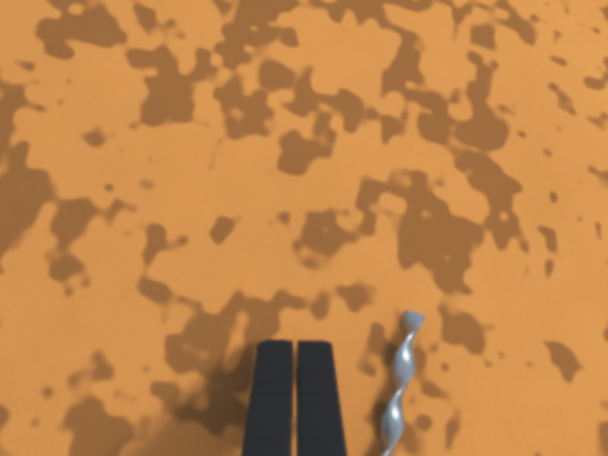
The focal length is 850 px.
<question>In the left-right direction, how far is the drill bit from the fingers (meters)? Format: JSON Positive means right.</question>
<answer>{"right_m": 0.018}</answer>
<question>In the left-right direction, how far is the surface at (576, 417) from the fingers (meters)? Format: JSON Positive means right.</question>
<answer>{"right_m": 0.058}</answer>
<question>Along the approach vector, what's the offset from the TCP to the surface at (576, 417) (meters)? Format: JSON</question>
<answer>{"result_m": 0.008}</answer>
